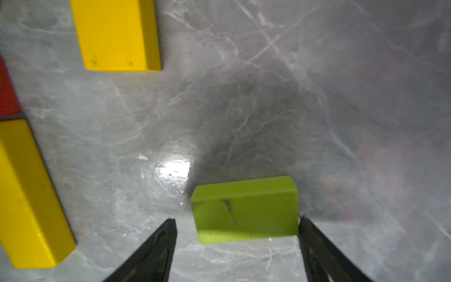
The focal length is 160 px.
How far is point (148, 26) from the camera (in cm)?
7.1
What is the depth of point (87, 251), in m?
0.120
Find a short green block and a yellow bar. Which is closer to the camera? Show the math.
Short green block: pixel (248, 209), depth ≈ 8.8 cm
Yellow bar: pixel (116, 25), depth ≈ 6.8 cm
Depths: 6.8 < 8.8
Closer to the camera: yellow bar
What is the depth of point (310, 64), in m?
0.083
